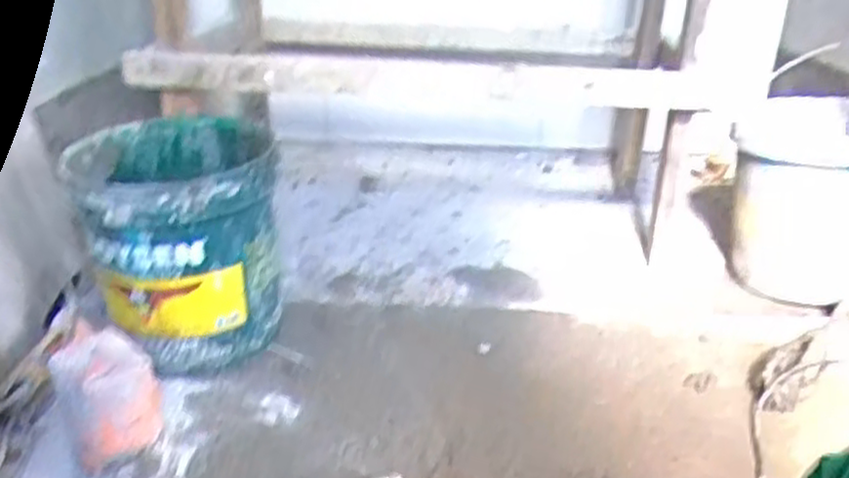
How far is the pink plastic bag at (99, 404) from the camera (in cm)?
89.6
